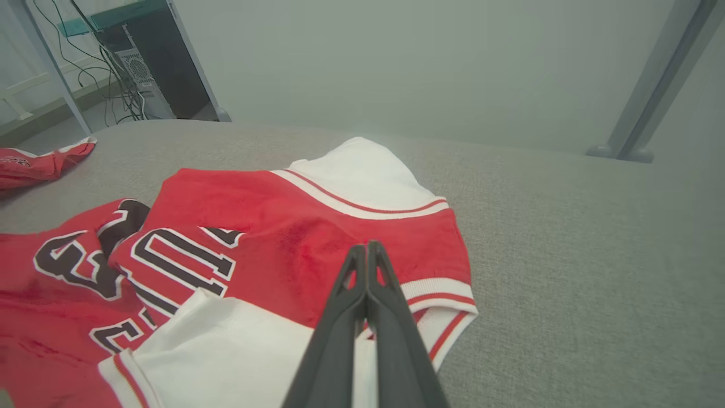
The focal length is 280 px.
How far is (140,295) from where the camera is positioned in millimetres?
148

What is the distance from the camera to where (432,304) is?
15.2cm

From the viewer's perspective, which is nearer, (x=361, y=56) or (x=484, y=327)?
(x=484, y=327)

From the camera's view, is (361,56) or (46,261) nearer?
(46,261)

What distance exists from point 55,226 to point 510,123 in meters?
0.67

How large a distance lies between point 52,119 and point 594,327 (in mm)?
2132

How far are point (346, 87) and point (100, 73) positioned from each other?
1.46 meters

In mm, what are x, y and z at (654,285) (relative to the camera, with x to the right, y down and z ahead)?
(186, 52, 169)

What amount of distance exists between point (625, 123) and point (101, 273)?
0.71m

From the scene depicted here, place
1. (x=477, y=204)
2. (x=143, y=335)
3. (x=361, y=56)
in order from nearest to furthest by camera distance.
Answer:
(x=143, y=335), (x=477, y=204), (x=361, y=56)

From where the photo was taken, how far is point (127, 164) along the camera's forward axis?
35.3 centimetres

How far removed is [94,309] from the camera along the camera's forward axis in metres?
0.17

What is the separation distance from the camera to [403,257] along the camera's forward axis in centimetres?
17.4

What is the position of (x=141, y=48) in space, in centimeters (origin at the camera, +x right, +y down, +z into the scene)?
(-76.5, -54.1, 95.1)

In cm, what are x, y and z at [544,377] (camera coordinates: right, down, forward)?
(9.3, 8.8, 13.7)

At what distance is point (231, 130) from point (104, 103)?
1489 millimetres

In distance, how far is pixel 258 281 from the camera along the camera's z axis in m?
0.16

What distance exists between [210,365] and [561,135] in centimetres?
62.3

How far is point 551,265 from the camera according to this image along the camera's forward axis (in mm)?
183

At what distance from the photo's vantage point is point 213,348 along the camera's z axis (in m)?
0.14

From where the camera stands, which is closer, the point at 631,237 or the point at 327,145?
the point at 631,237

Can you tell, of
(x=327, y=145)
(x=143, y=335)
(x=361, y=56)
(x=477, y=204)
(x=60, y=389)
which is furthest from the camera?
(x=361, y=56)

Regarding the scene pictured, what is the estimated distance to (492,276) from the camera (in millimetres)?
179
